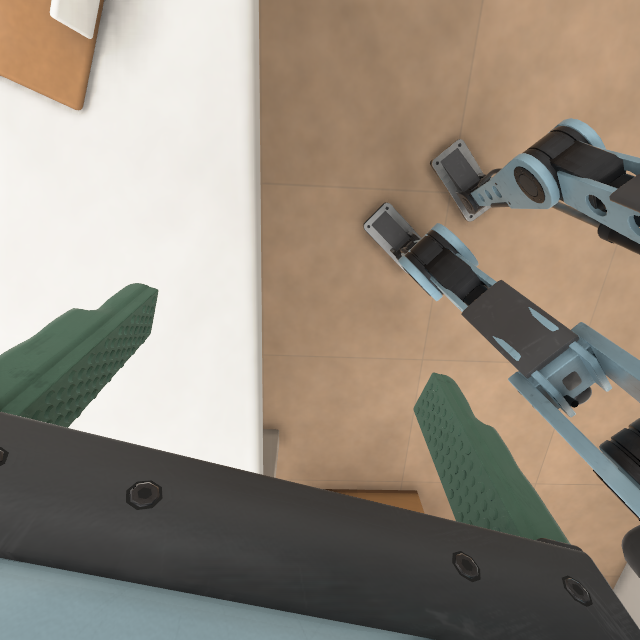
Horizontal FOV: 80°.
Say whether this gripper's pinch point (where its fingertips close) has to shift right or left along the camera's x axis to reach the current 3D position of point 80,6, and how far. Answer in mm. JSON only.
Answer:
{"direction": "left", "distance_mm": 131}

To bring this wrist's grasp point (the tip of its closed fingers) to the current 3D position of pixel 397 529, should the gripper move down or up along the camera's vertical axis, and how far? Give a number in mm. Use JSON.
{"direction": "down", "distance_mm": 21}

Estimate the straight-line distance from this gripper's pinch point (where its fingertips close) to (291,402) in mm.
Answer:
1125

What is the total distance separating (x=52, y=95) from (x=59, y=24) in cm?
4.2

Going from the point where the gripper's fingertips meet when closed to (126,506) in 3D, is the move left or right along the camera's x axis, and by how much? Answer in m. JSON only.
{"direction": "left", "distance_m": 0.016}

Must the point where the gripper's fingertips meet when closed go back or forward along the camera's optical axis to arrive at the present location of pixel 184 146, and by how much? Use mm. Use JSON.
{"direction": "forward", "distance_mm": 128}

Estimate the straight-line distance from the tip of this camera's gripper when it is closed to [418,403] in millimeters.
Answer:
56

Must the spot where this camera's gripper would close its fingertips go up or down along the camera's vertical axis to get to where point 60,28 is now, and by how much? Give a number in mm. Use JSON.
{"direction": "up", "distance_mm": 201}

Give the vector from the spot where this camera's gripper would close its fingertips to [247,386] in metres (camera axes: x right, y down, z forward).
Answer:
(-0.059, 0.049, 0.206)

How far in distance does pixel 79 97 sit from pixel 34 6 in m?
0.05

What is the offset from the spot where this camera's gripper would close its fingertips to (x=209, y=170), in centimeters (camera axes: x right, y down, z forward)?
(-7.3, -12.6, 13.4)

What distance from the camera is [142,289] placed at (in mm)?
133

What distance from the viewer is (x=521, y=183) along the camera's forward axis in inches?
23.33

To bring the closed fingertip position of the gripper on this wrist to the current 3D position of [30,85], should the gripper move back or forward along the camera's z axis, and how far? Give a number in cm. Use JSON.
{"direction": "forward", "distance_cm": 10.4}

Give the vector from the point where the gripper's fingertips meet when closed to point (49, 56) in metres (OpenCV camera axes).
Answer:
(-0.168, -0.186, 0.098)

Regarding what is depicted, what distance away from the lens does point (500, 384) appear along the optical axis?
124.0 centimetres

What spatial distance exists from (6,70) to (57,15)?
7.6 centimetres

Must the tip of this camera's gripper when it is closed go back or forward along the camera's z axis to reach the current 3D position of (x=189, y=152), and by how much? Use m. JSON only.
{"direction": "forward", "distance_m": 0.129}

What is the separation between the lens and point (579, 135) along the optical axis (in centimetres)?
52.1

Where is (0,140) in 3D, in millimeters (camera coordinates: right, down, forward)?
(-231, -130, 275)
